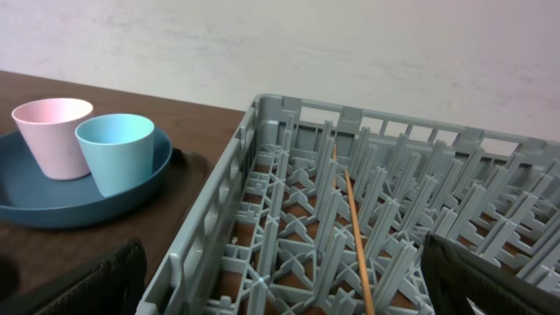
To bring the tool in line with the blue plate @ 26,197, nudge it left.
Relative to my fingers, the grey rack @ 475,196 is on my right.
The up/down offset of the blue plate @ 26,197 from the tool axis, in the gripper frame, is 10.2 centimetres down.
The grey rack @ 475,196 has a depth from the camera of 31.4 centimetres.
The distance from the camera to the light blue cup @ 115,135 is 33.7 centimetres.
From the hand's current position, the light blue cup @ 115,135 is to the left.
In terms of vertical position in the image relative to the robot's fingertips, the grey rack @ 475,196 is further up.
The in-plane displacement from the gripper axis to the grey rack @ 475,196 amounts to 22.0 centimetres to the right and 10.0 centimetres down.
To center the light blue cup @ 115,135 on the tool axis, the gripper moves 19.4 centimetres to the left and 4.6 centimetres down.
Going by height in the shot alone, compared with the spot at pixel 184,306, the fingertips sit higher.
